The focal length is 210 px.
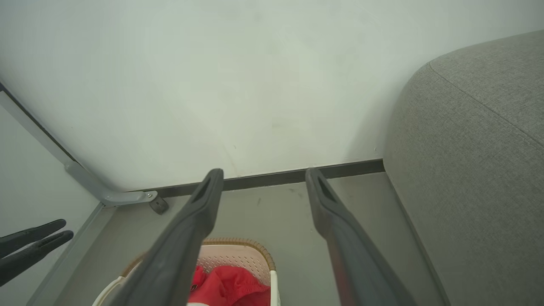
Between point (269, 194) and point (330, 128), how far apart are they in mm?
261

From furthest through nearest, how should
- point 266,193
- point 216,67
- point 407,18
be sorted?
1. point 266,193
2. point 216,67
3. point 407,18

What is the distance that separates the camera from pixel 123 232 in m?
0.667

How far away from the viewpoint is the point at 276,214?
22.47 inches

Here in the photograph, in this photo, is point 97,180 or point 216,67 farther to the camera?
point 97,180

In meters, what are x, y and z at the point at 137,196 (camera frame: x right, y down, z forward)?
(-0.447, 0.089, 0.672)

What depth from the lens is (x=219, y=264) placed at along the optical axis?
42.7 cm

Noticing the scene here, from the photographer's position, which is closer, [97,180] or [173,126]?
[173,126]

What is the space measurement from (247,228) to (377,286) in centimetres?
53.2

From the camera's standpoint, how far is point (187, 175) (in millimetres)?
657

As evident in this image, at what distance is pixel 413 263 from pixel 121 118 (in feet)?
2.472

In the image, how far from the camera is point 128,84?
46.2cm

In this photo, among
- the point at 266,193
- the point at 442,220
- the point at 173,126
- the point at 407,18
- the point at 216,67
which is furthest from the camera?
the point at 266,193

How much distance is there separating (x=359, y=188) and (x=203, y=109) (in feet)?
1.474

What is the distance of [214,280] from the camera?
0.358m

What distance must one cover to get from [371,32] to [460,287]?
40.9cm

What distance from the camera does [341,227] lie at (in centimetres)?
7.4

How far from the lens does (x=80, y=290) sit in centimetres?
54.4

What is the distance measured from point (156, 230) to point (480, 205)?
73.5 centimetres

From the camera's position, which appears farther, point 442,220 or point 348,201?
point 348,201

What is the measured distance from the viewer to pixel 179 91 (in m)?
0.466

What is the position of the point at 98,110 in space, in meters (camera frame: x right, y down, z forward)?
(-0.446, -0.150, 0.514)

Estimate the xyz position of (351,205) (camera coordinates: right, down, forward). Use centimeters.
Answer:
(20.1, 9.3, 52.8)
